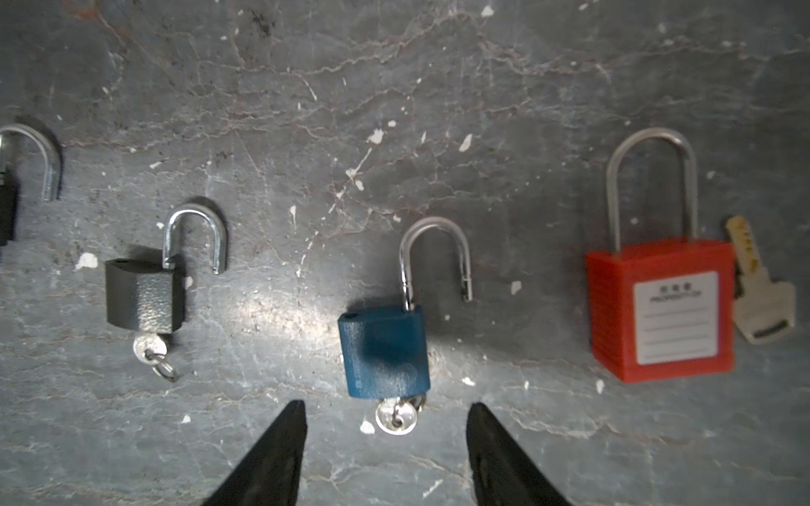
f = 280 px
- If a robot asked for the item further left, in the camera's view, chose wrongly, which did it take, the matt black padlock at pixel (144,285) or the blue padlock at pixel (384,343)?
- the blue padlock
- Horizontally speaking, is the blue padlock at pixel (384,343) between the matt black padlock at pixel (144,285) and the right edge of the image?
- yes
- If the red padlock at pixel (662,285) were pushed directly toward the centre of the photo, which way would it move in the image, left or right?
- left
